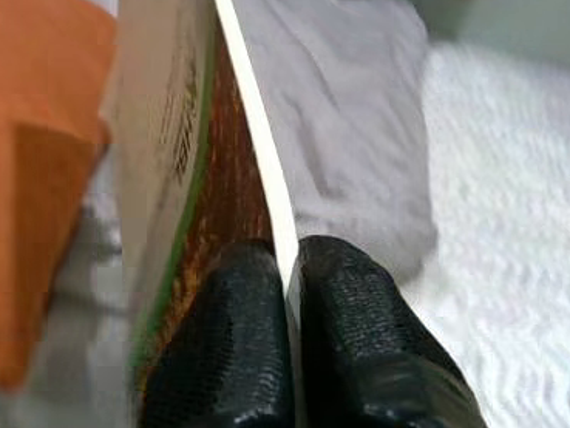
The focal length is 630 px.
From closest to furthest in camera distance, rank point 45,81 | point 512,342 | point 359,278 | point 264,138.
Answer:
point 359,278, point 264,138, point 45,81, point 512,342

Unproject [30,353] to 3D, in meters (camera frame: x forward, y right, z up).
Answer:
(0.279, -0.116, -0.063)

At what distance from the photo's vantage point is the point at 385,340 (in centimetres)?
6.8

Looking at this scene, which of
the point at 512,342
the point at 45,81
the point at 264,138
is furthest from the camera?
the point at 512,342

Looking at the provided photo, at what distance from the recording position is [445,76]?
965 mm

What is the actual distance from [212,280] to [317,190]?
1.544 ft

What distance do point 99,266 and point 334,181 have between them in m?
0.264

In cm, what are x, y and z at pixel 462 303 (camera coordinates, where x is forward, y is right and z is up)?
(53.0, 14.7, -7.5)

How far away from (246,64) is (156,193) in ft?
0.309

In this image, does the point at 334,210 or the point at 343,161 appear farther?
the point at 343,161

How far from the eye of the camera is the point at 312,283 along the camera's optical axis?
80 millimetres

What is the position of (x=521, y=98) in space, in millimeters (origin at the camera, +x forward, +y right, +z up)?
(976, 358, 176)

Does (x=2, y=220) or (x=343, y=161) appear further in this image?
(x=343, y=161)

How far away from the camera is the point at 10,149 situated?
310 millimetres

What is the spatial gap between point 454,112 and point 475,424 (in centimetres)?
84.5

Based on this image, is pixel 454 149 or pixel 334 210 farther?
pixel 454 149

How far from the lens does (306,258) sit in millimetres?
87

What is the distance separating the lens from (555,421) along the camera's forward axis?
451 mm

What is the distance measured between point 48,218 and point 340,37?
0.646m

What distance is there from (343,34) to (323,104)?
26.6 centimetres

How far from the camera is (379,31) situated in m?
0.936

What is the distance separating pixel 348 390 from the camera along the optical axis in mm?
65

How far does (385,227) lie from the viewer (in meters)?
0.495
